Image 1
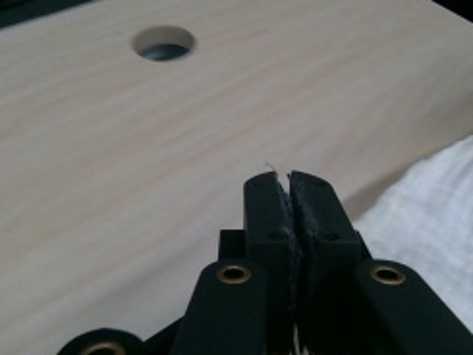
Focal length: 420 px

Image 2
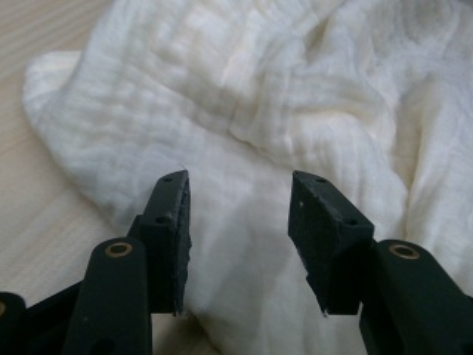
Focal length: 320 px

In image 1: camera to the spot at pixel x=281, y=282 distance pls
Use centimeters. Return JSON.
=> {"estimate_cm": 8.1}
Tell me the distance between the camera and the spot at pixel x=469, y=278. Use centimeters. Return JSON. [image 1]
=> {"estimate_cm": 16.8}
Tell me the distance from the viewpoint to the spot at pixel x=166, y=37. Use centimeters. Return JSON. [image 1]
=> {"estimate_cm": 35.5}
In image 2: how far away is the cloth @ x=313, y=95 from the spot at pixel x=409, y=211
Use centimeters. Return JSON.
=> {"estimate_cm": 5.5}
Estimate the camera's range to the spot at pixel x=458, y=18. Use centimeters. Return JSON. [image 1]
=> {"estimate_cm": 38.5}
